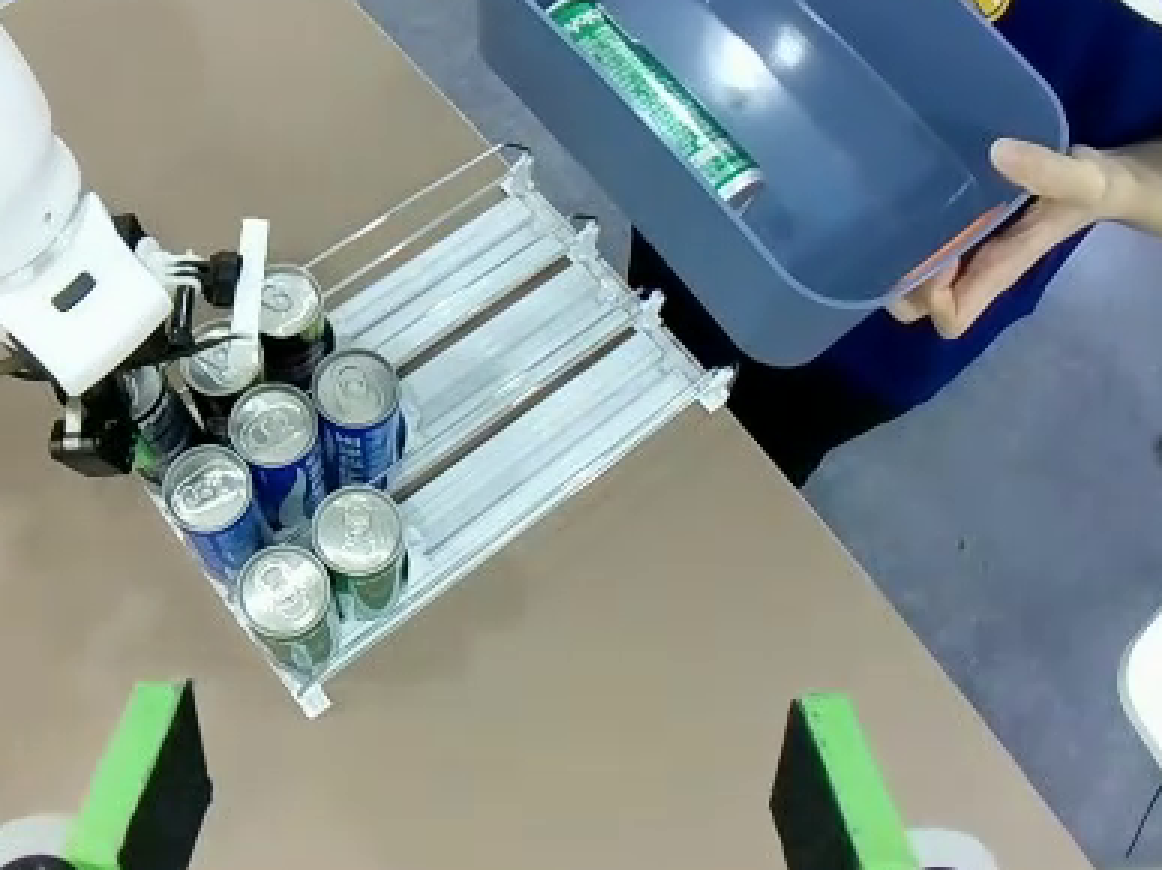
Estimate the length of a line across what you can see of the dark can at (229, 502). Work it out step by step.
Physical span ≈ 4.6 cm
Edges: (185, 531), (254, 487)
Span in the image = √((254 − 185)² + (531 − 487)²) = 82 px
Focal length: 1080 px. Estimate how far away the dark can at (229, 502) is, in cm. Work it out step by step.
Distance from the camera = focal length × physical span ÷ span in the image = 1080 × 4.6 ÷ 82 = 60.6 cm
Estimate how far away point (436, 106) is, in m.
0.881
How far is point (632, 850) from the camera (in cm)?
66.7
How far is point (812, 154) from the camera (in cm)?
59.6
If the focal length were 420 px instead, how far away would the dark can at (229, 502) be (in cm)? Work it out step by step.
Distance from the camera = focal length × physical span ÷ span in the image = 420 × 4.6 ÷ 82 = 23.6 cm
